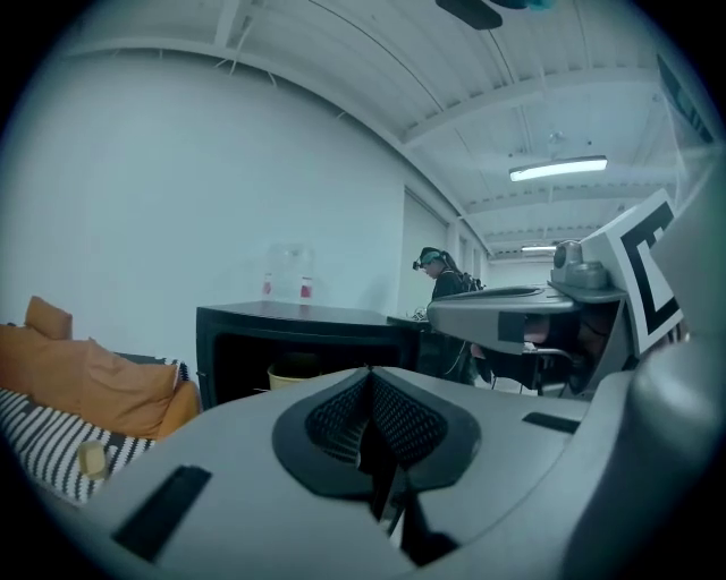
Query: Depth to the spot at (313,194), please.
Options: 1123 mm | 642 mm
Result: 1123 mm
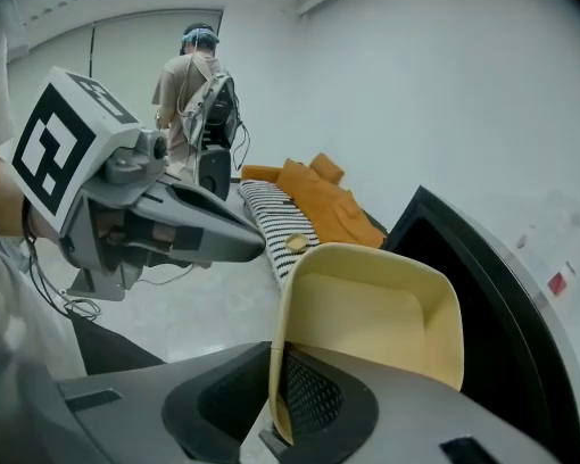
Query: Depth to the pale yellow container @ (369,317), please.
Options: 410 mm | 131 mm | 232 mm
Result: 131 mm
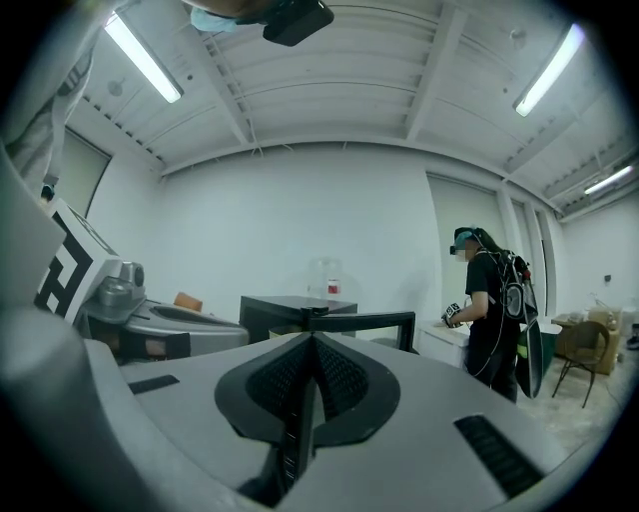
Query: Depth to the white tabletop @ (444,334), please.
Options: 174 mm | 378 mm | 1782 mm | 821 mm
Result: 821 mm
